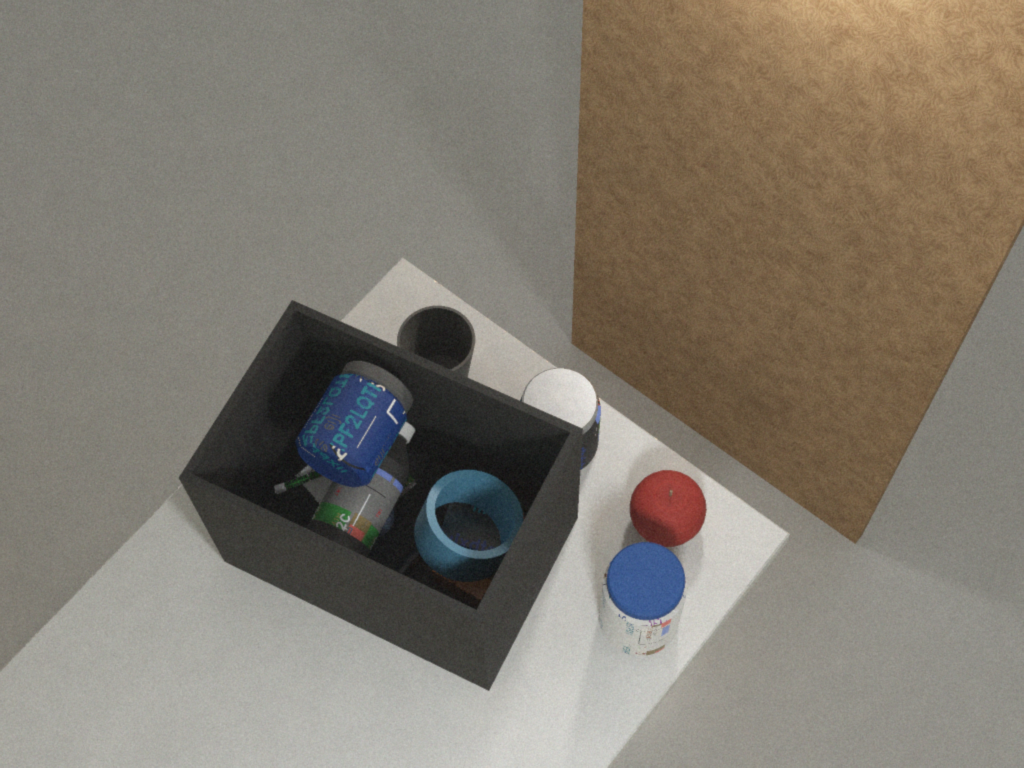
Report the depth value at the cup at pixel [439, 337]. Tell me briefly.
Somewhere near 1.64 meters.

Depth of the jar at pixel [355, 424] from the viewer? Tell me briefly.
I'd say 1.39 meters.

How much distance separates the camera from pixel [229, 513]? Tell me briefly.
Its depth is about 1.40 meters.

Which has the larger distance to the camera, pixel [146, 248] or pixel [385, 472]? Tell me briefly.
Pixel [146, 248].

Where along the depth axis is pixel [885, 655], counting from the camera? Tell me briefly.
About 2.25 meters from the camera.

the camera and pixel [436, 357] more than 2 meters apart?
No.

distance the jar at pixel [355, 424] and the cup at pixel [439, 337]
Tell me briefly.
I'd say 0.27 meters.

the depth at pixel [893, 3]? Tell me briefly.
1.41 meters, roughly.

